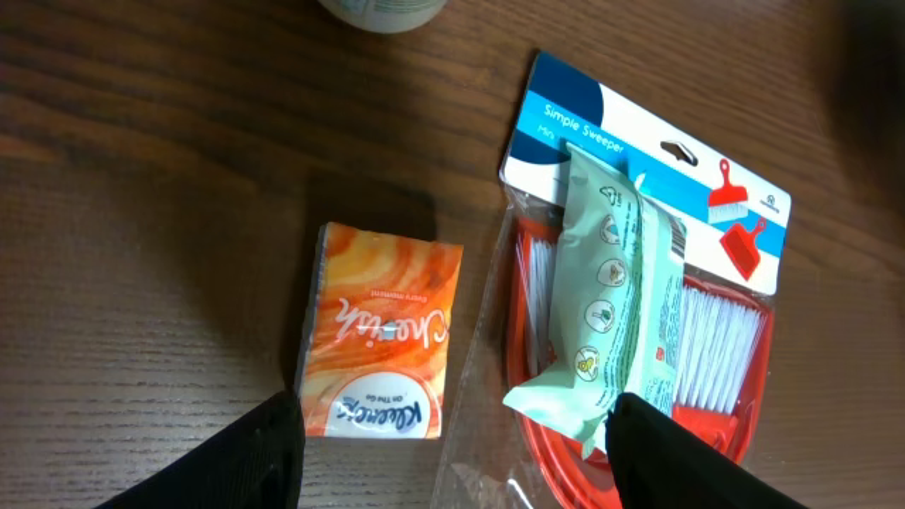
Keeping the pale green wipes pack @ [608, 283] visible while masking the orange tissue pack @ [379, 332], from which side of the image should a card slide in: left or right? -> left
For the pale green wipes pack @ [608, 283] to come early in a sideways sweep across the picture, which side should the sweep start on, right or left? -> right
